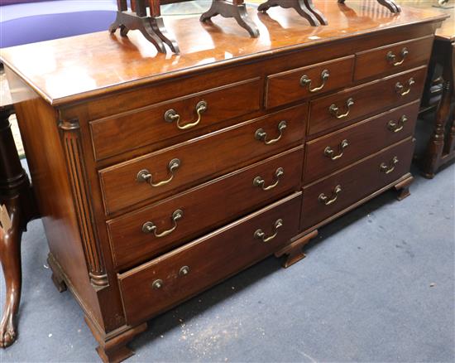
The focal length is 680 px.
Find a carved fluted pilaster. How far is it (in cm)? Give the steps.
Pixel: (83, 201)
Opposite edges: (67, 120), (100, 287)
Size in pixels = √((100 - 67)² + (287 - 120)²) = 170 px
True size ≈ 47.8 cm
Distance from the camera = focal length · true size / size in pixels = 680 · 47.8 / 170 = 191.2 cm
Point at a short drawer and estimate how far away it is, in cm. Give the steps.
Pixel: (200, 158)
Opposite edges: (102, 193), (304, 118)
Size in pixels = √((304 - 102)² + (193 - 118)²) = 215 px
True size ≈ 66.2 cm
Distance from the camera = focal length · true size / size in pixels = 680 · 66.2 / 215 = 209.4 cm
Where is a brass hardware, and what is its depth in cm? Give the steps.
Pixel: (176, 116)
Opposite edges: (165, 121), (206, 110)
Size in pixels = √((206 - 165)² + (121 - 110)²) = 42 px
True size ≈ 12.1 cm
Distance from the camera = focal length · true size / size in pixels = 680 · 12.1 / 42 = 195.9 cm
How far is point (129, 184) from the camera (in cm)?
197.4
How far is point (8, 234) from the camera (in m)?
2.405
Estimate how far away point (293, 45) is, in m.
2.161
